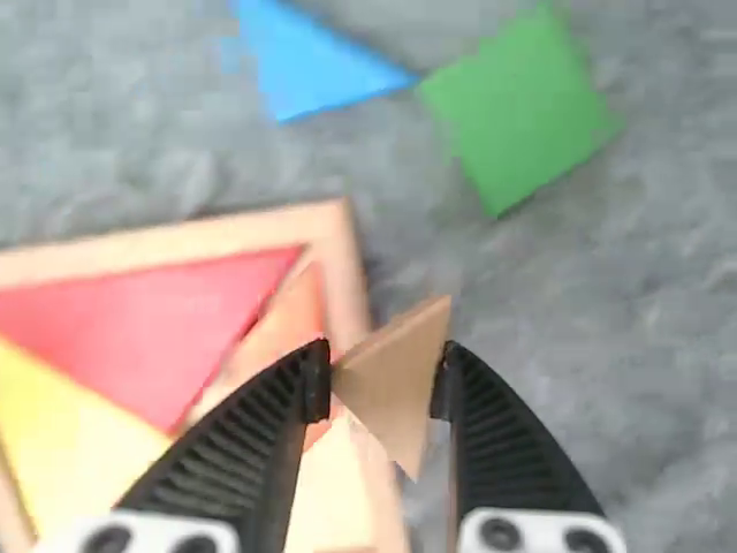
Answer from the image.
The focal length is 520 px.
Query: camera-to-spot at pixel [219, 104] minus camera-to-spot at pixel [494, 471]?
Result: That's about 2.0 in.
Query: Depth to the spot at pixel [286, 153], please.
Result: About 5.5 in from the camera.
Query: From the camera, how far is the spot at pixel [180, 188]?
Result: 5.7 in.
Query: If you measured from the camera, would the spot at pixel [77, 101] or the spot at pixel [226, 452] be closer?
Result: the spot at pixel [226, 452]
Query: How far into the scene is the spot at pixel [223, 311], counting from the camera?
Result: 5.6 in from the camera.
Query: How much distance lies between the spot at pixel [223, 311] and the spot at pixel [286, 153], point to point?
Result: approx 1.8 in
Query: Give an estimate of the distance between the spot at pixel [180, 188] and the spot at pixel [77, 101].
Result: Around 1.3 in.
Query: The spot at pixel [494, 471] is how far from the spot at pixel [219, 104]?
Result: 4.3 in
